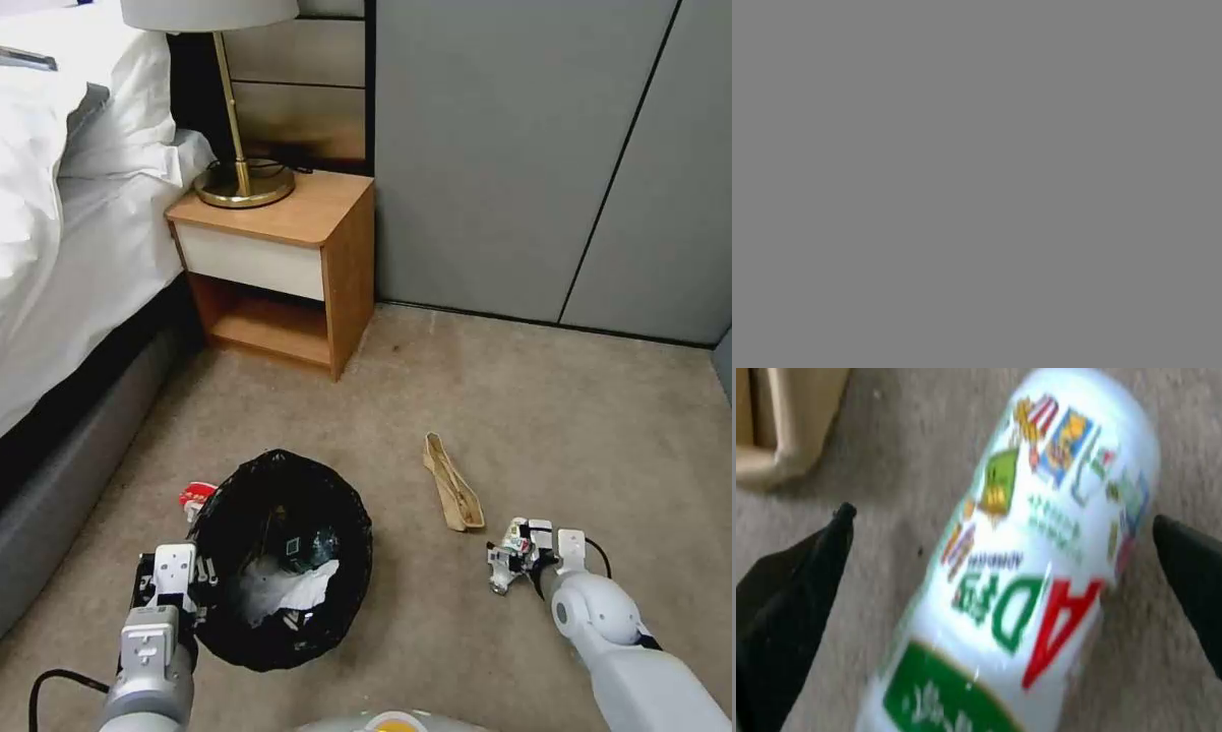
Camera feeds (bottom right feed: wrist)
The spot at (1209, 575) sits 96 millimetres from the camera.
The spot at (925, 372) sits 181 millimetres from the camera.
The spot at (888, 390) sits 181 millimetres from the camera.
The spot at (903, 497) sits 173 millimetres from the camera.
